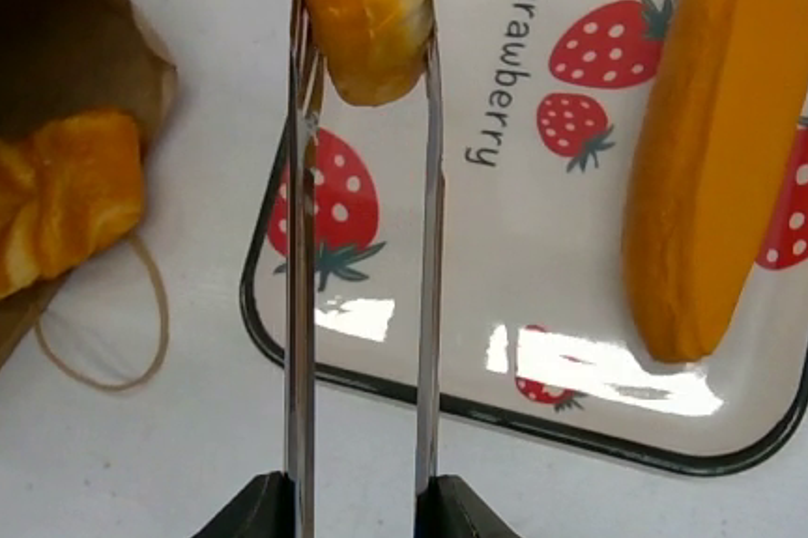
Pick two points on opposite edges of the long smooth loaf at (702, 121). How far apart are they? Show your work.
True size ≈ 6.5 cm
Opposite edges: (645, 107), (794, 145)
Apparent size = √((794 − 645)² + (145 − 107)²) = 154 px
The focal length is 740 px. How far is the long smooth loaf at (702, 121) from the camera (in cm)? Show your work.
Depth = focal length × true size / apparent size = 740 × 6.5 / 154 = 31.2 cm
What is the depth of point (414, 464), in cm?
35.9
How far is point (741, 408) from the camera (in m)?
0.321
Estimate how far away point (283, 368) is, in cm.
38.1
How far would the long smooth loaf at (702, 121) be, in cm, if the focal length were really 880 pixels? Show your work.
Depth = focal length × true size / apparent size = 880 × 6.5 / 154 = 37.1 cm
